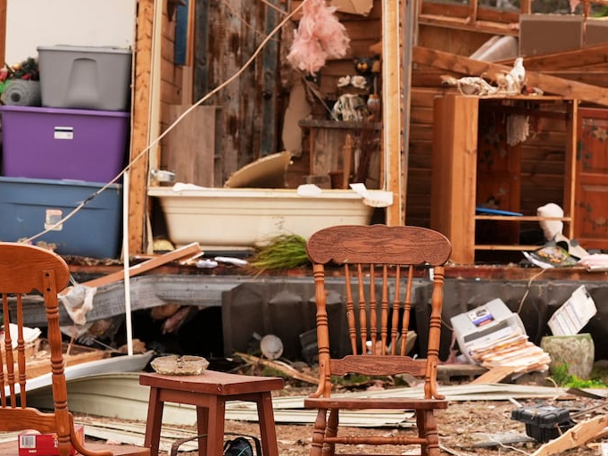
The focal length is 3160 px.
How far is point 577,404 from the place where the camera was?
15776 millimetres

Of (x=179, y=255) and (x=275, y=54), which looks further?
(x=275, y=54)

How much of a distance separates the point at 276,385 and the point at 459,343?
9.24 metres

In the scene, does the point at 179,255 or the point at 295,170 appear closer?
the point at 179,255

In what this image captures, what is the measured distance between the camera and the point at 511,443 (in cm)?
1422

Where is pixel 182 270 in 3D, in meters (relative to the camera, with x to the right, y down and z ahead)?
(-0.71, 0.25, 18.38)

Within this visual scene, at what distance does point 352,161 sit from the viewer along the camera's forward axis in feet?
69.4

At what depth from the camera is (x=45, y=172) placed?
18.9 m

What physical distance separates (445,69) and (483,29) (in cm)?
524

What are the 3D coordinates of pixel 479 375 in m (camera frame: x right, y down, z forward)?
(0.99, 0.83, 17.79)

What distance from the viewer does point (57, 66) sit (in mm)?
18948

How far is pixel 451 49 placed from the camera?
93.4 ft

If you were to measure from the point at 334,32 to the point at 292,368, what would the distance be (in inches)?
176

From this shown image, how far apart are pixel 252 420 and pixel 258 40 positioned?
10209 millimetres

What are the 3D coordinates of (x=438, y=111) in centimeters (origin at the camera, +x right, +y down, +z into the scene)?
(87, -75, 2041)

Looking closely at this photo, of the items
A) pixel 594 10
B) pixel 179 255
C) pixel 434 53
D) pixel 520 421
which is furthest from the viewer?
pixel 594 10

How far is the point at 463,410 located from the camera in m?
16.0

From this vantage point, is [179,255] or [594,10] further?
[594,10]

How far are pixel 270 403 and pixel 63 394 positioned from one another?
1076mm

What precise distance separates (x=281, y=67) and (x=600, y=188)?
3861 millimetres

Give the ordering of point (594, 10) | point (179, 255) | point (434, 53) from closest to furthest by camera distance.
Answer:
1. point (179, 255)
2. point (434, 53)
3. point (594, 10)

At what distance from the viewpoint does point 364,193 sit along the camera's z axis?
18.7 m

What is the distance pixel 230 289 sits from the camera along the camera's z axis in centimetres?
1815
